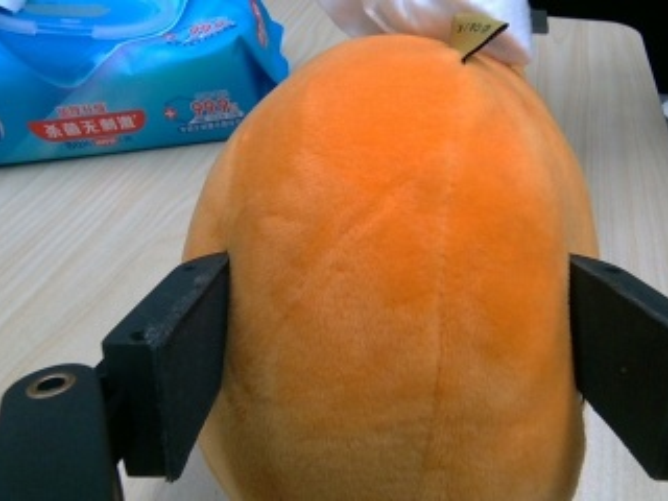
> How far would I have to move to get from the small yellow tag at pixel [476, 30] to the spot at pixel [422, 78] in a straight line?
2.1 cm or so.
> Is the spot at pixel [113, 136] farther from the camera than the small yellow tag at pixel [476, 30]? Reply YES or NO.
YES.
> Which one's further back, the spot at pixel [641, 364] or the spot at pixel [650, 224]?
I think the spot at pixel [650, 224].
> Give me the range from the camera to the spot at pixel [314, 201].
That's 7.9 cm.
> Where along the depth axis is the spot at pixel [422, 78], counting from the camera?
8.4 cm.
